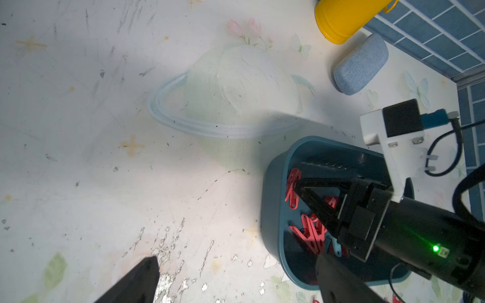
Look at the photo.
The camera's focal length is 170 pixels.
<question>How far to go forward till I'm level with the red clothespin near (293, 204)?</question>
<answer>about 13.5 cm</answer>
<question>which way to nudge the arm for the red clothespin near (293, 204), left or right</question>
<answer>right</answer>
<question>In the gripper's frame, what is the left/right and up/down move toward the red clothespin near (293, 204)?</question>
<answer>8.4 cm right, then 7.9 cm down</answer>
